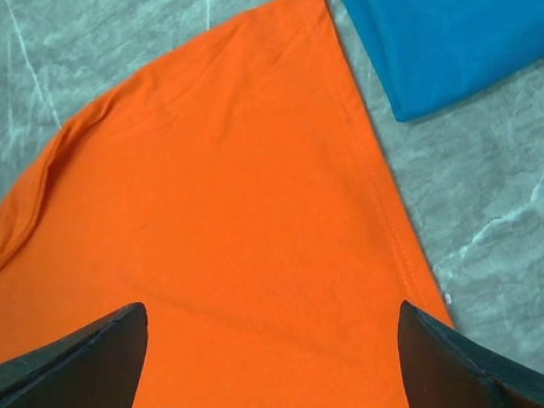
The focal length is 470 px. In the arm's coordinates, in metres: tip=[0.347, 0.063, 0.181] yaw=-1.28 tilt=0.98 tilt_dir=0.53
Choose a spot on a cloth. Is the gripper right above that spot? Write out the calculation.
Cloth: at (220, 194)
Going straight down, the gripper lands at: (365, 302)
Offset right in the image ≈ -0.106 m
Offset up in the image ≈ 0.079 m
Image right, in the arm's axes = (cos(yaw), sin(yaw)) = (cos(-1.28), sin(-1.28)) = (0.287, -0.958)
Image up, in the arm's axes = (-sin(yaw), cos(yaw)) = (0.958, 0.287)
Move = offset right × image right + offset up × image up = -0.106 × (0.287, -0.958) + 0.079 × (0.958, 0.287) = (0.045, 0.124) m
New position = tip + move = (0.347, 0.063) + (0.045, 0.124) = (0.392, 0.187) m
Length of the move = √(0.045² + 0.124²) = 0.132 m
Lined up (within 0.02 m)? 0.132 ≥ 0.02, so no
